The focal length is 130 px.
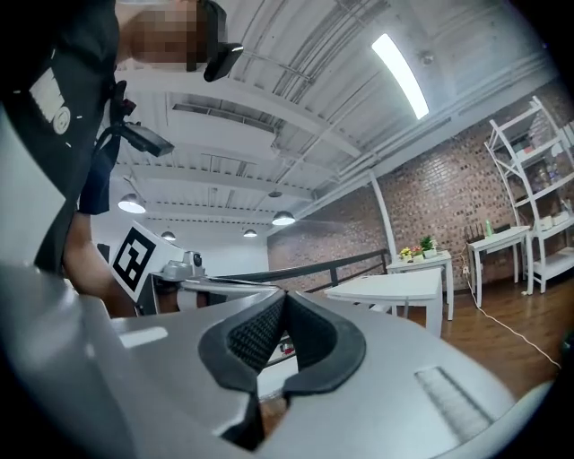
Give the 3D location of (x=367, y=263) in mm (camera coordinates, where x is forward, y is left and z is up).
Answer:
(2235, -1438, -678)

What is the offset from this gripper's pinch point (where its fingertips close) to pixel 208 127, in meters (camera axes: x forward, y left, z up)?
(1.129, 0.921, 1.195)

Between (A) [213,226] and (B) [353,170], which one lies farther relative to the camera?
(A) [213,226]

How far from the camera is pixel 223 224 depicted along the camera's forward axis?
471.1 centimetres

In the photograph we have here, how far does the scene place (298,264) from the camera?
3.981m

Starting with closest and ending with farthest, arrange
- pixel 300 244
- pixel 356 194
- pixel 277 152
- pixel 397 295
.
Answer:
1. pixel 397 295
2. pixel 277 152
3. pixel 356 194
4. pixel 300 244

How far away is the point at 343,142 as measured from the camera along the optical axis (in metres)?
1.685

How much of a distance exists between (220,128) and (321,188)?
247.9 centimetres

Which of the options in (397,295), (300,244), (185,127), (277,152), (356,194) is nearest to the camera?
(397,295)

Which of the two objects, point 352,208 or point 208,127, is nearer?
point 208,127

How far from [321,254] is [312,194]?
4.912ft

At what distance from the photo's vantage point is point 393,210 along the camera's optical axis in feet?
6.187

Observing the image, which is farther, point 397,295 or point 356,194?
point 356,194

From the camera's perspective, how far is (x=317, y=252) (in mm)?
3307

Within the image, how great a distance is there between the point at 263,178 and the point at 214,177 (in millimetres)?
976

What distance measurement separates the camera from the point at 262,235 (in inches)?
197.03

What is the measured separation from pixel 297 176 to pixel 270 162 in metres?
0.675

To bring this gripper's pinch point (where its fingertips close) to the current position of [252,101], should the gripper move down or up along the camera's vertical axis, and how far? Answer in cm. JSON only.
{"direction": "up", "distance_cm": 132.7}

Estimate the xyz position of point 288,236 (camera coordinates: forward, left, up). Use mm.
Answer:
(4494, 6, -337)

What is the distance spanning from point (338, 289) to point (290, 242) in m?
3.420

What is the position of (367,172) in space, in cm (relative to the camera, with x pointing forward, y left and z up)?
(212.6, -139.8, 95.2)

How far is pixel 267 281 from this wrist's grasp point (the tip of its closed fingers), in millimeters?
856

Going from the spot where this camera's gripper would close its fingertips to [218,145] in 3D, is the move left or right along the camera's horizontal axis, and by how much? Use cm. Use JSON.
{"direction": "left", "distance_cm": 91.1}

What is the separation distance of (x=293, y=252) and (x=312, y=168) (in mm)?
2652

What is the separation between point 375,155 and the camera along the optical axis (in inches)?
67.15

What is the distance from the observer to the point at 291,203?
3.962 metres

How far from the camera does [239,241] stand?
4.810 metres
